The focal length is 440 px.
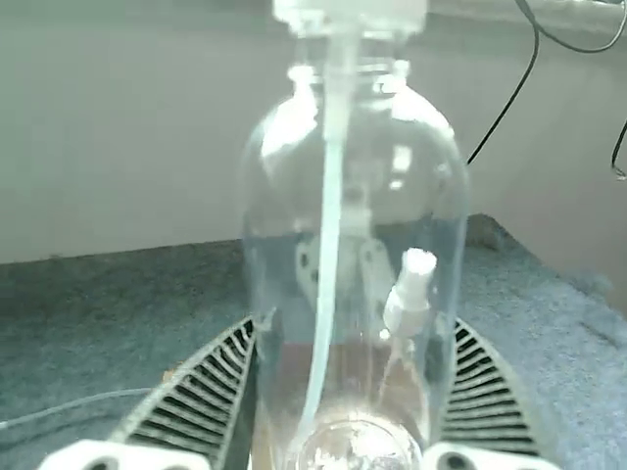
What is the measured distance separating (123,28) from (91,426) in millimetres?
288

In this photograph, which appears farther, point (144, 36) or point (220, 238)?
point (220, 238)

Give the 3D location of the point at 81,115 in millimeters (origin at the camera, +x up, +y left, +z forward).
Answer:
(99, 201, 366)

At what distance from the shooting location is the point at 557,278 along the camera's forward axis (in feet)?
1.568

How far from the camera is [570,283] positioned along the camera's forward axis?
1.548 feet

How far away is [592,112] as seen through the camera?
565mm

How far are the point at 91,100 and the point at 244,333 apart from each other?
32.8 cm

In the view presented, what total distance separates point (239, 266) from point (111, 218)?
0.128 meters

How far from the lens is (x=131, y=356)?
330mm

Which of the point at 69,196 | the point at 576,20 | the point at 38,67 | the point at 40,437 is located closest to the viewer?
the point at 40,437

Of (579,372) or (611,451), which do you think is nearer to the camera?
(611,451)

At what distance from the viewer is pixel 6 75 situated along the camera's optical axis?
333 mm

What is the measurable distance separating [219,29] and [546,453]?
37.9cm

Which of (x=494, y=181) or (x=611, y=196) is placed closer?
(x=494, y=181)

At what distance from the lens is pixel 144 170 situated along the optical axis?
408mm

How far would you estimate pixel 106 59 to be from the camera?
35.1 cm

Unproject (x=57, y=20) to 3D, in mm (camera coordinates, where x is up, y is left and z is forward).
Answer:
(159, 199, 326)

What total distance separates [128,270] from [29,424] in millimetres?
165

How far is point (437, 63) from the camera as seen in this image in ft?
1.488

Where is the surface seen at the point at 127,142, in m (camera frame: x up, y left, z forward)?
(0.082, 0.174, 0.389)

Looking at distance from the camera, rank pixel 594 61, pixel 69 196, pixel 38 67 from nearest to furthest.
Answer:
pixel 38 67
pixel 69 196
pixel 594 61

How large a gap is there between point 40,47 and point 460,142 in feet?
1.373

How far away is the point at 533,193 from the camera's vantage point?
1.997 ft
